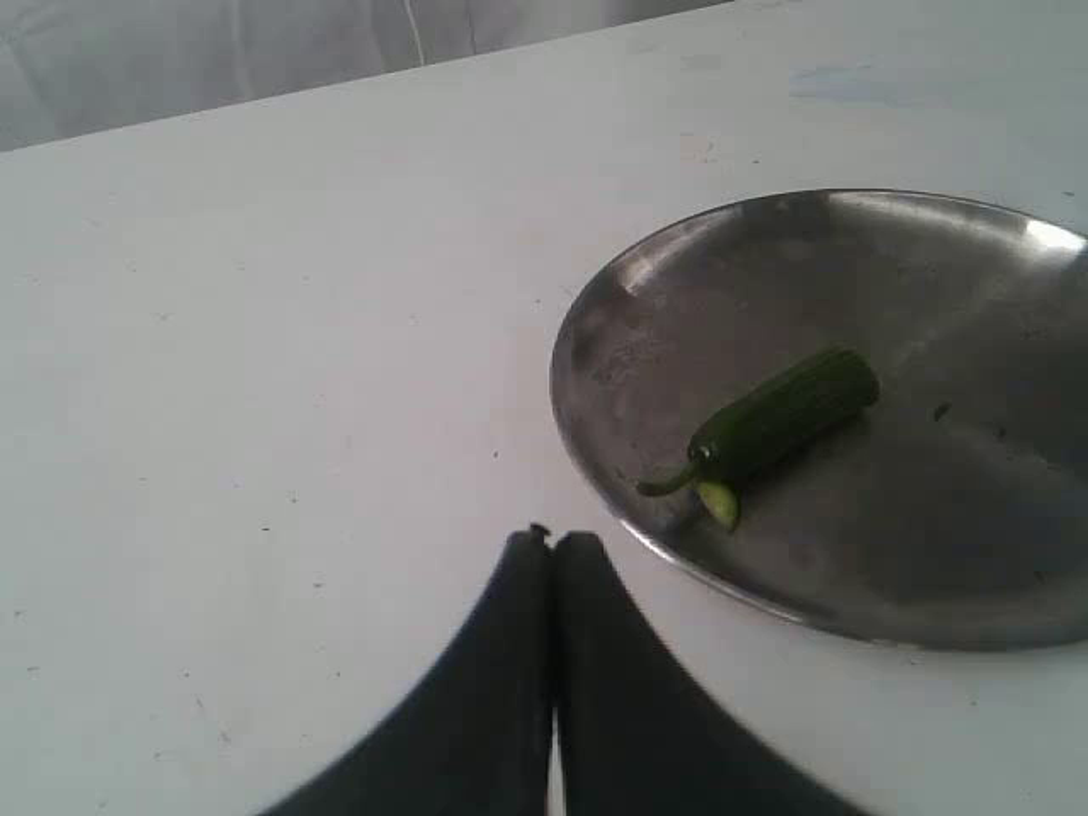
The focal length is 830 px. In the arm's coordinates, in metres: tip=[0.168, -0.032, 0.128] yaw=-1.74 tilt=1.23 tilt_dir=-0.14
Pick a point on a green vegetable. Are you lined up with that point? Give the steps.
Green vegetable: at (828, 386)
Where the gripper would land if lowered vertically: below the image
Offset right in the image ≈ 0.096 m
Offset up in the image ≈ 0.166 m
Image right, in the arm's axes = (cos(yaw), sin(yaw)) = (cos(-1.74), sin(-1.74)) = (-0.168, -0.986)
Image up, in the arm's axes = (-sin(yaw), cos(yaw)) = (0.986, -0.168)
Move = offset right × image right + offset up × image up = 0.096 × (-0.168, -0.986) + 0.166 × (0.986, -0.168) = (0.148, -0.123) m
Goal = tip + move = (0.168, -0.032) + (0.148, -0.123) = (0.316, -0.155) m
Distance to move = √(0.148² + (-0.123)²) = 0.192 m
Lined up (within 0.02 m)? 0.192 ≥ 0.02, so no
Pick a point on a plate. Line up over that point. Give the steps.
Plate: at (927, 526)
Where the gripper would land if lowered vertically: below the image
Offset right in the image ≈ 0.118 m
Offset up in the image ≈ 0.112 m
Image right, in the arm's axes = (cos(yaw), sin(yaw)) = (cos(-1.74), sin(-1.74)) = (-0.168, -0.986)
Image up, in the arm's axes = (-sin(yaw), cos(yaw)) = (0.986, -0.168)
Move = offset right × image right + offset up × image up = 0.118 × (-0.168, -0.986) + 0.112 × (0.986, -0.168) = (0.091, -0.135) m
Goal = tip + move = (0.168, -0.032) + (0.091, -0.135) = (0.259, -0.167) m
Distance to move = √(0.091² + (-0.135)²) = 0.163 m
Already lined up (within 0.02 m)? 0.163 ≥ 0.02, so no
